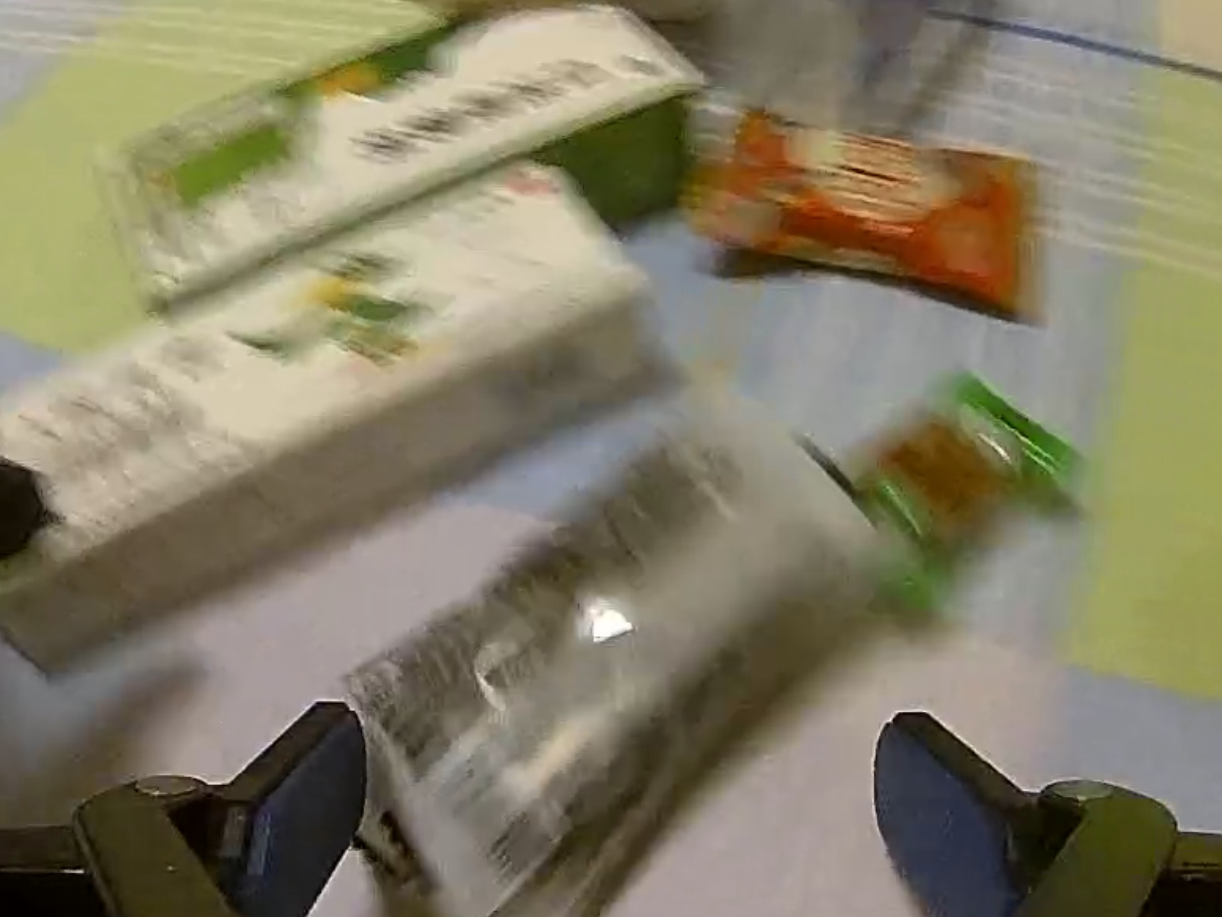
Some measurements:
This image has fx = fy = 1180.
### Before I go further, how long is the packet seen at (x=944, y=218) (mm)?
approx. 65 millimeters

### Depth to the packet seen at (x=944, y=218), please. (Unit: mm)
approx. 219 millimeters

